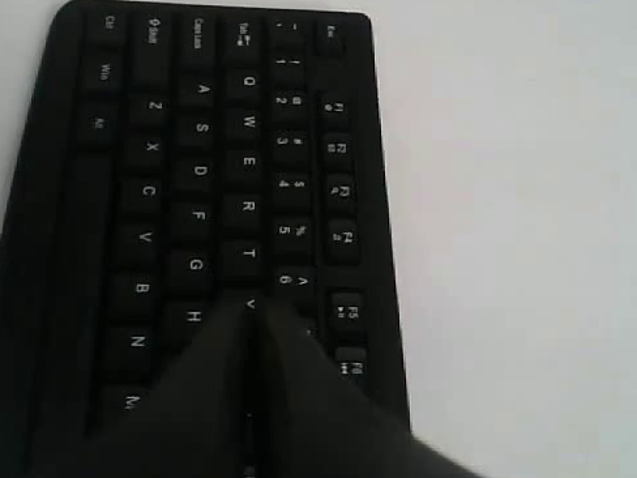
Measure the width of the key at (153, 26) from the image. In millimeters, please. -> about 15 millimetres
